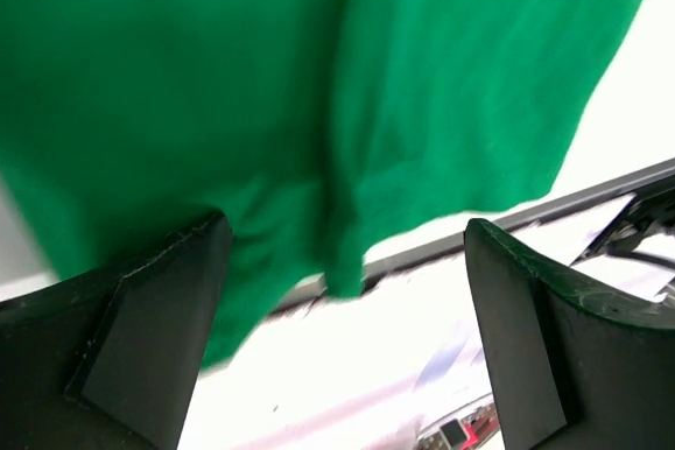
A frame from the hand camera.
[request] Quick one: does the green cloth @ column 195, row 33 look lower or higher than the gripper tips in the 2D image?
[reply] Higher.
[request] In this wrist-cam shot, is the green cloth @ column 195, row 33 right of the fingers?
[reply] No.
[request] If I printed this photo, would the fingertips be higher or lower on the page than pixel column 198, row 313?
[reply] Higher.
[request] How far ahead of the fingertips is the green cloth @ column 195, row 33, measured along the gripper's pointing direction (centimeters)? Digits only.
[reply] 0.7
